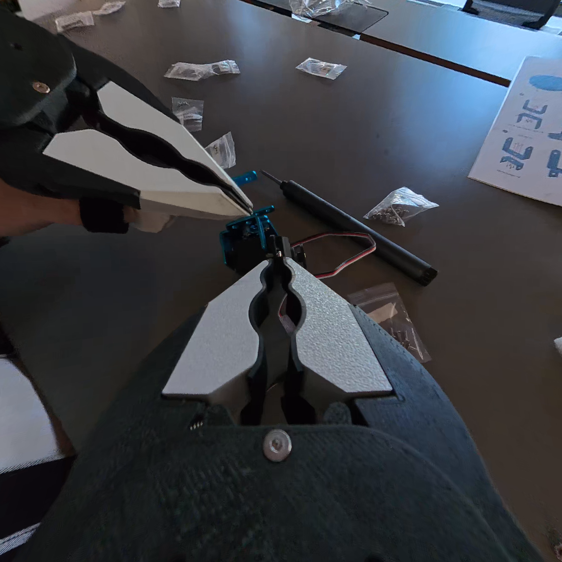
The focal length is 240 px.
Question: camera to pixel [397, 318] distance pls
No need to be exact. Tell me briefly.
Answer: Around 7 inches.

Question: Kindly provide the distance between the black servo seen at [240, 255] and the black screwdriver seen at [349, 225]. No need to be exact. Answer in a sentence.
Answer: The distance is about 4 inches.

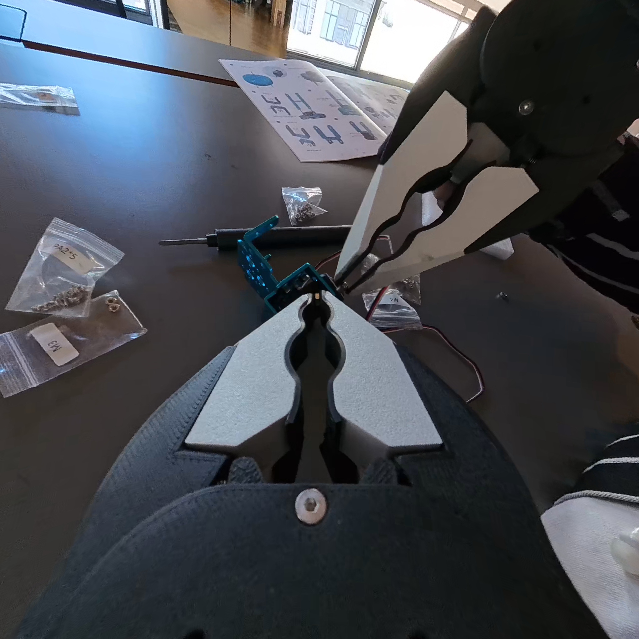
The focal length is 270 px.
Question: camera to the bench seen at [138, 166] distance pls
No need to be exact. Tell me briefly.
Answer: Around 10 inches.

Question: Kindly provide the distance between the printed paper sheet seen at [311, 107] and the blue bracket seen at [257, 273]. No need to be exact. Answer in a sentence.
Answer: The distance is about 15 inches.

